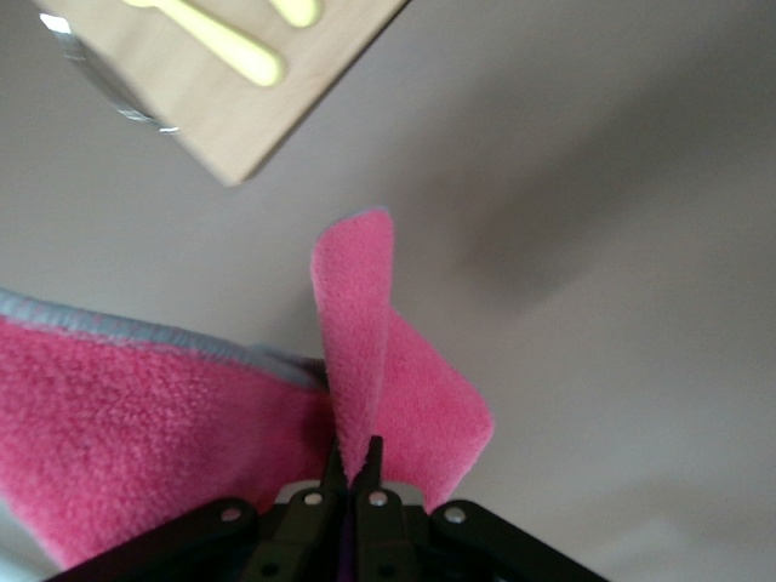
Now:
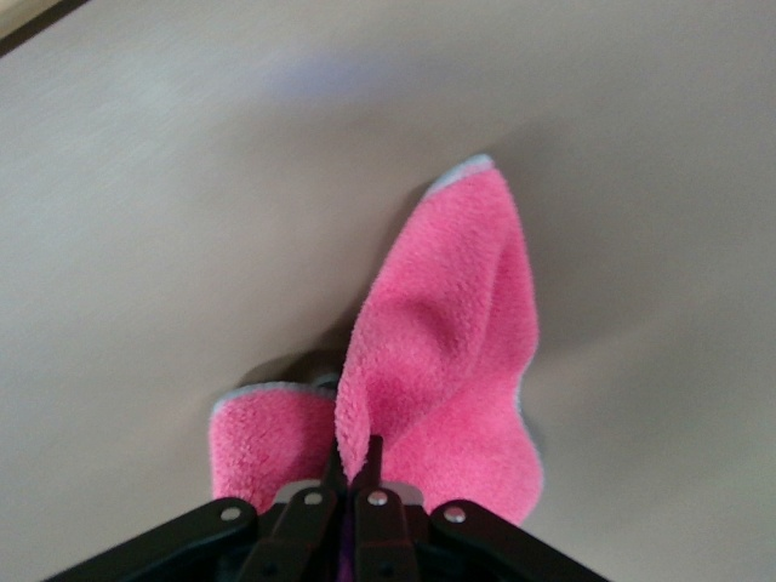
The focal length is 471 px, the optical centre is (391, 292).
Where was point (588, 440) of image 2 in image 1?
[640, 252]
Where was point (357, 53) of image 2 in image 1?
[463, 57]
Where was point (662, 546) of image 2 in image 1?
[720, 329]
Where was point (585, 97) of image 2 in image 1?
[590, 45]
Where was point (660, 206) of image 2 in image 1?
[655, 94]
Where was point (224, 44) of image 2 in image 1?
[404, 70]
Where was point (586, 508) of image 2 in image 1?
[650, 301]
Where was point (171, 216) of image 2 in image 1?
[389, 153]
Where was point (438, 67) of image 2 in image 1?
[504, 52]
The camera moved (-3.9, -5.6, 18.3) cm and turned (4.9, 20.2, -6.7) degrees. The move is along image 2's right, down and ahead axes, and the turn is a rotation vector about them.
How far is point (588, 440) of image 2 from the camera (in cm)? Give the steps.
In image 1: (640, 252)
Lens distortion: small
With the camera's turn undone = (640, 252) rotated by (-4.9, -20.2, 6.7) degrees = (455, 312)
Parallax in x = 455 - 588 = -133 px
Pixels from centre = 455 - 391 = 64 px
Depth = (focal length · move right - pixels from centre · move ahead) / parallax = (471 · (-3.9) - 64 · 18.3) / (-133) = (-1836.9 - 1171.2) / (-133) = -3008.1 / (-133) = 22.6 cm
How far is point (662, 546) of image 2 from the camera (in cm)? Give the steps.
In image 1: (720, 329)
Lens distortion: small
With the camera's turn undone = (720, 329) rotated by (-4.9, -20.2, 6.7) degrees = (510, 385)
Parallax in y = 385 - 546 = -161 px
Pixels from centre = 385 - 292 = 93 px
Depth = (focal length · move down - pixels from centre · move ahead) / parallax = (471 · (-5.6) - 93 · 18.3) / (-161) = (-2637.6 - 1701.9) / (-161) = -4339.5 / (-161) = 27.0 cm
